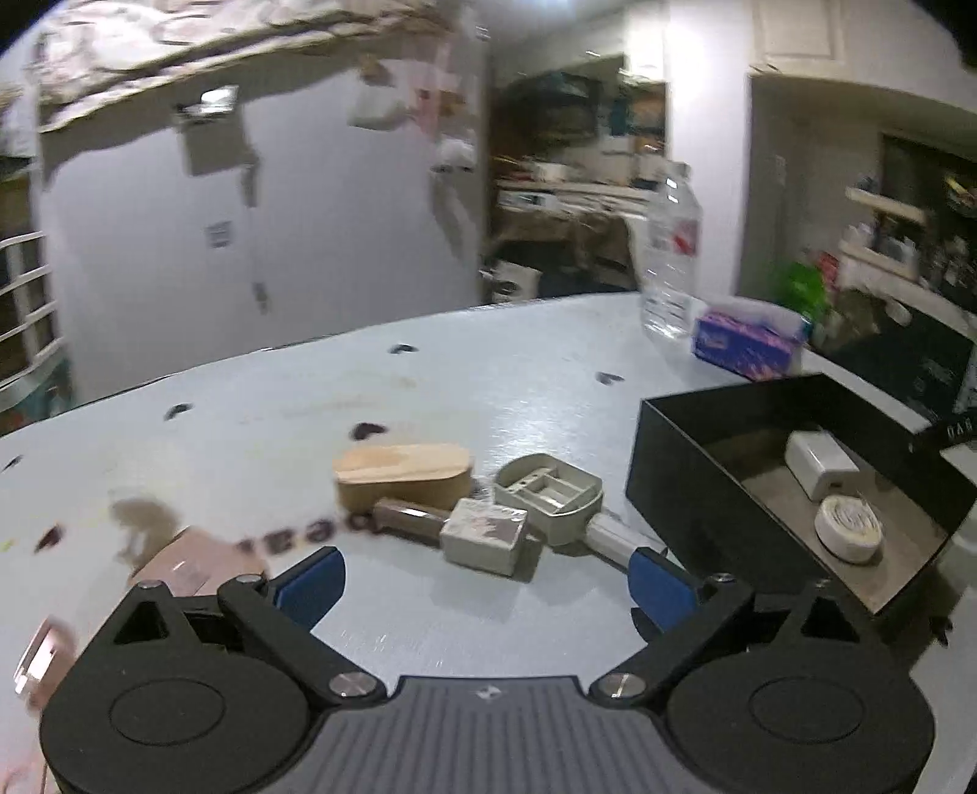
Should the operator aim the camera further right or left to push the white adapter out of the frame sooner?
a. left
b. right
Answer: a.
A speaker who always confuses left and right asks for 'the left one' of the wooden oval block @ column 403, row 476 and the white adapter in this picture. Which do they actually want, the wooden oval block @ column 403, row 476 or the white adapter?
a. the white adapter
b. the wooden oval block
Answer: a.
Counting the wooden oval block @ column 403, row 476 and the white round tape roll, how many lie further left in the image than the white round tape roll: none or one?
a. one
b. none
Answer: a.
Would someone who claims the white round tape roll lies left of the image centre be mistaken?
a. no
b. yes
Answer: b.
